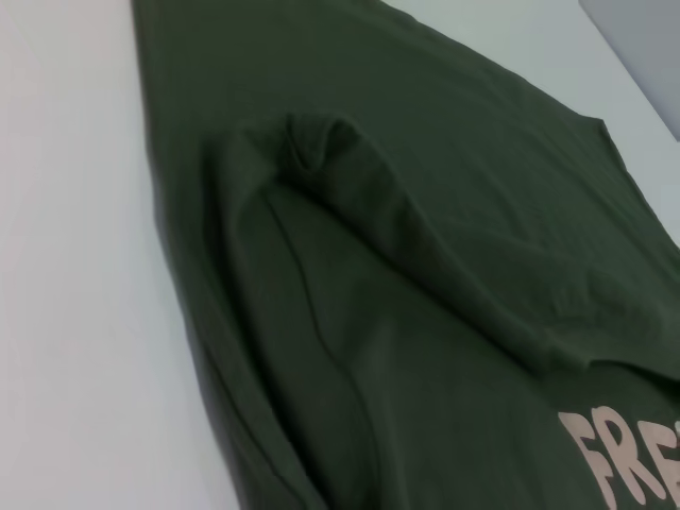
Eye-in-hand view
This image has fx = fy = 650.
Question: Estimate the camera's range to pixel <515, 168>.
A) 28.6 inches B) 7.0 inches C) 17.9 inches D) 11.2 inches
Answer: C

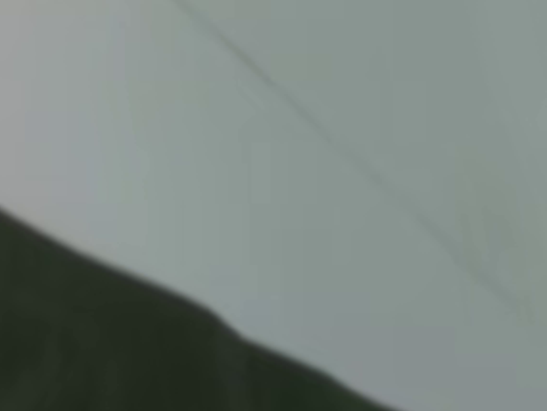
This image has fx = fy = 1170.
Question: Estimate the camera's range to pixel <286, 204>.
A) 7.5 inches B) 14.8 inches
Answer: B

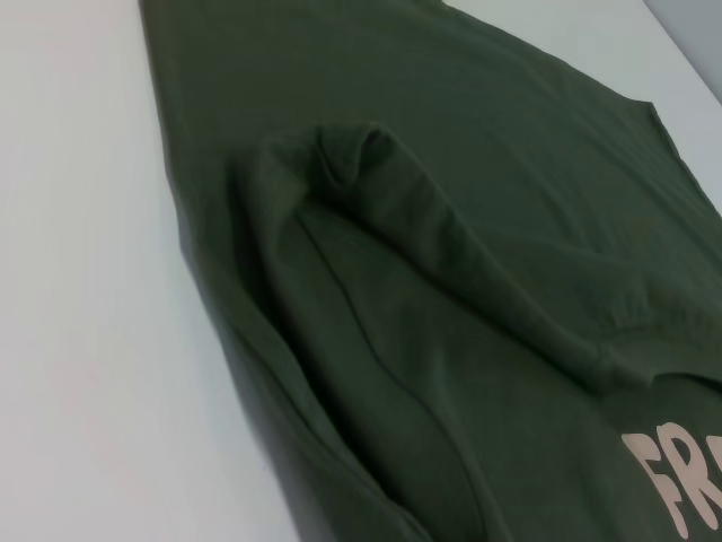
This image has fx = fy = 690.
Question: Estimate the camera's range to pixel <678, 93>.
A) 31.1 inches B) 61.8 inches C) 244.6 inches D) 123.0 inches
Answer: A

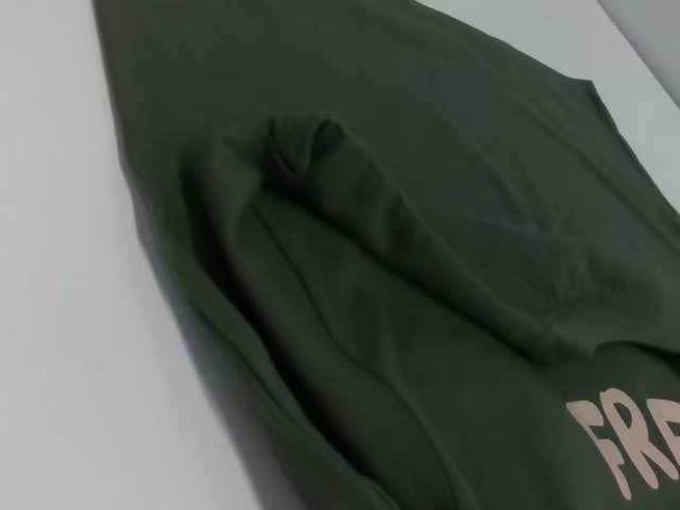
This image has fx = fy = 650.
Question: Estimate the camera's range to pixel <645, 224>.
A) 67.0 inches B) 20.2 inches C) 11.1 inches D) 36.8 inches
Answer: B

